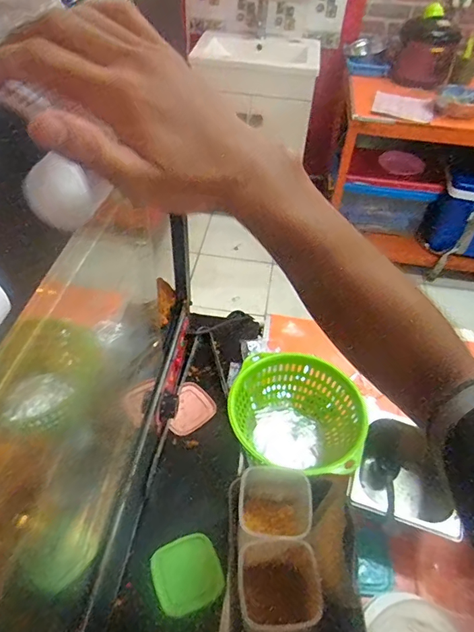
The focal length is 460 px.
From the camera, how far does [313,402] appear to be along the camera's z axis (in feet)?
2.796

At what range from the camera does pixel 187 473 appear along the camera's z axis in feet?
2.533

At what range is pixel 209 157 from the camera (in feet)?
0.836

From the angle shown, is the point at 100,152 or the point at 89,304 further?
the point at 89,304

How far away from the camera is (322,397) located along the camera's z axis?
840 mm

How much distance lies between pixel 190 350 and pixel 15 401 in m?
0.346

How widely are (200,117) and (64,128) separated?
0.076 meters

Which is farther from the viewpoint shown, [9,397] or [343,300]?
[9,397]

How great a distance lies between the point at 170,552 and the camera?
670 millimetres

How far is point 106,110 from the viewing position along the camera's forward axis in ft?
0.752

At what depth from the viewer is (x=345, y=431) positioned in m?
0.824

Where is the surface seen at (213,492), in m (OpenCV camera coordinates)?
(-0.040, 0.298, 0.767)

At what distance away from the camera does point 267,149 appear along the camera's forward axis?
0.272 meters

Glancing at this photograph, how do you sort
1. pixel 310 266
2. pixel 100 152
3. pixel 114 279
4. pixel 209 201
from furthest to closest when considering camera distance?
pixel 114 279
pixel 310 266
pixel 209 201
pixel 100 152

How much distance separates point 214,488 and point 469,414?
542 mm

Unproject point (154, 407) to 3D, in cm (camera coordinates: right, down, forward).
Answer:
(-13.7, 15.2, 75.5)

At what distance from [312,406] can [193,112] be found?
69.0 cm

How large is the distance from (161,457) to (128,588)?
0.201 metres

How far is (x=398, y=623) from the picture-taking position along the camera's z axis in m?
0.598

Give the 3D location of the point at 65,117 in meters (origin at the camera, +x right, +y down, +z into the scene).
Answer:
(-0.077, -0.089, 0.204)

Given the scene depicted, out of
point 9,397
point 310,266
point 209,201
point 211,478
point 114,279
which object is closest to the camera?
point 209,201

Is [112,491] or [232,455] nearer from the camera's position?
[112,491]

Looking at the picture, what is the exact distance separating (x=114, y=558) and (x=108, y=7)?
66.7 centimetres
